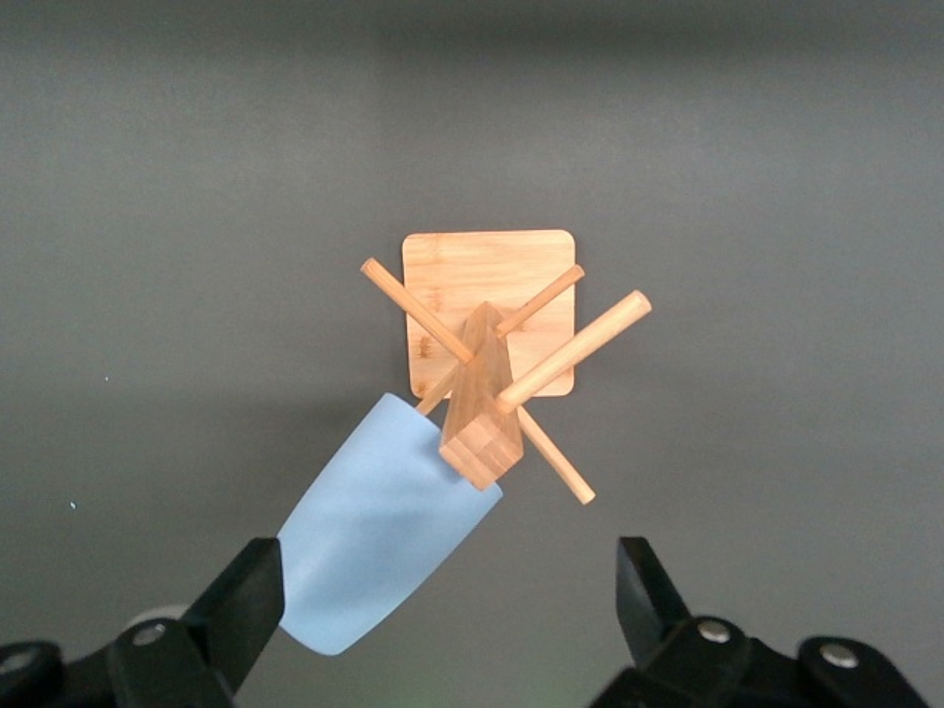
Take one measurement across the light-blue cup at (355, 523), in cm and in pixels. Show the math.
Actual size ≈ 6.9 cm
Endpoints: (312, 484), (421, 583)
Size in the image = √((421 - 312)² + (583 - 484)²) = 147 px
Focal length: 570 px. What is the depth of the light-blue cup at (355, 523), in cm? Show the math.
Distance from the camera = focal length × actual size / size in the image = 570 × 6.9 / 147 = 26.8 cm
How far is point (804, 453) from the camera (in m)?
0.589
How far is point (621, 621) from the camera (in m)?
0.141
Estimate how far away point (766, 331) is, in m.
0.564
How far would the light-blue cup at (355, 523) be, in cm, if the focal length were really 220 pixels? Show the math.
Distance from the camera = focal length × actual size / size in the image = 220 × 6.9 / 147 = 10.3 cm
